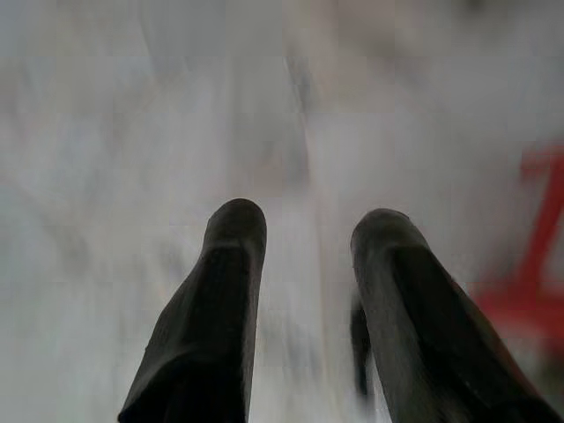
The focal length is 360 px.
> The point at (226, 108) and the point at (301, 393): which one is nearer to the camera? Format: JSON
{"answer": "point at (301, 393)"}
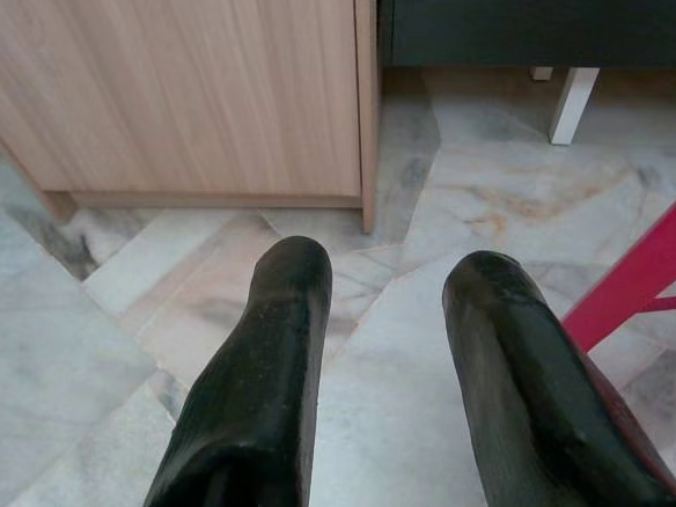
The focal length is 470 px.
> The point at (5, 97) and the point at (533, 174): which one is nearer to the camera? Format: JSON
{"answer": "point at (5, 97)"}
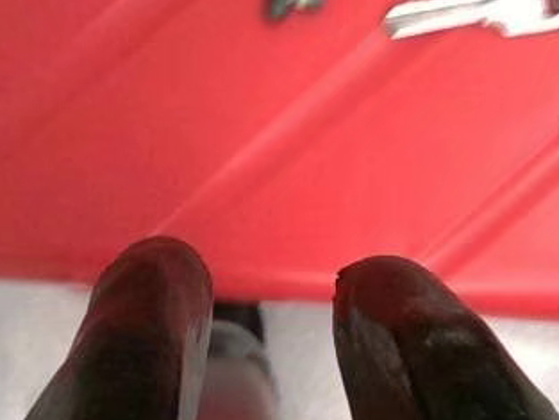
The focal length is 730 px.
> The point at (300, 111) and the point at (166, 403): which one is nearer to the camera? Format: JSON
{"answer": "point at (166, 403)"}
